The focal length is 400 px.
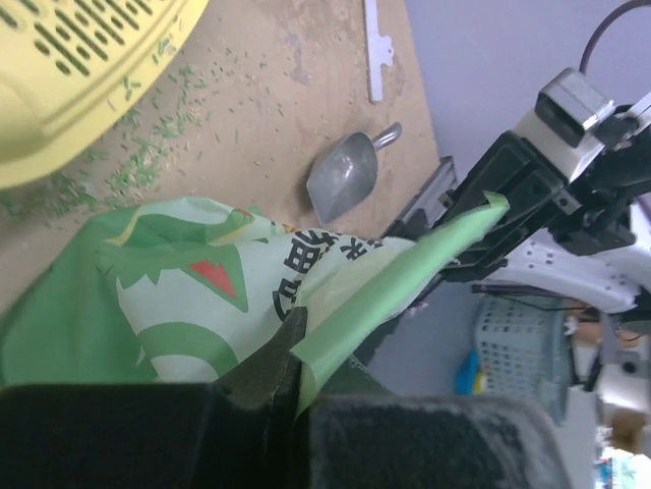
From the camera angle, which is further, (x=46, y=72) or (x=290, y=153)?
(x=290, y=153)

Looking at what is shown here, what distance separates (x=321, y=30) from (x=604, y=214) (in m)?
0.373

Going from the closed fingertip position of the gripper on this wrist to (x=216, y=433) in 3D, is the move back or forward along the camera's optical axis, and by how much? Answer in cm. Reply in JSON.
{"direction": "back", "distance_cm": 11.2}

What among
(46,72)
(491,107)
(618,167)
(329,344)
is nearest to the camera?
(329,344)

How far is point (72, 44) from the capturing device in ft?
0.581

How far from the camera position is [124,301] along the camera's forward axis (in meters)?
0.192

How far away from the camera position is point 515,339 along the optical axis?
0.837m

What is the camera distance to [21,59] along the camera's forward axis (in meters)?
0.161

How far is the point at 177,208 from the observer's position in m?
0.254

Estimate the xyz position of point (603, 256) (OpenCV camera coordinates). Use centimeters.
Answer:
(31.0, 0.9, 44.4)

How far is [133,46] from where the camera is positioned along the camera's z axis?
0.654 feet

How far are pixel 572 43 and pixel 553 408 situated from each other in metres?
0.683

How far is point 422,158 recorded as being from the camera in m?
0.726

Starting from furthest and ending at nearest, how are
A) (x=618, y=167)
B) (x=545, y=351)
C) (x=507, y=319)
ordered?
(x=507, y=319) → (x=545, y=351) → (x=618, y=167)

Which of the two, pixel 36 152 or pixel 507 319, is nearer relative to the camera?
pixel 36 152

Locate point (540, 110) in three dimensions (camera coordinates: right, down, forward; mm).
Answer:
(150, -98, 281)

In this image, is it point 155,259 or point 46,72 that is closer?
point 46,72

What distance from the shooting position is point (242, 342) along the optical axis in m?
0.175

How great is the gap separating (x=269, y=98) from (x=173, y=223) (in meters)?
0.214

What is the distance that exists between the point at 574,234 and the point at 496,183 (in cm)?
13.9

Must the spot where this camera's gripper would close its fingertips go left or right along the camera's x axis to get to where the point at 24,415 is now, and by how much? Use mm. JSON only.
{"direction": "left", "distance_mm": 16}

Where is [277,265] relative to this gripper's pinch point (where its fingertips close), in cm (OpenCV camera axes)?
(-1.8, -1.6, 4.4)

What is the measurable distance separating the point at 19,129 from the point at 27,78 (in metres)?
0.024

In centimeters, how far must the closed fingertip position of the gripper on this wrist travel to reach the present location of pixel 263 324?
4.0

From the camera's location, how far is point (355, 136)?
473 mm

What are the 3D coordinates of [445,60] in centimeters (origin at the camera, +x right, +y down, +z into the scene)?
(21.1, -34.4, 72.3)

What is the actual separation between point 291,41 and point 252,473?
0.464 metres
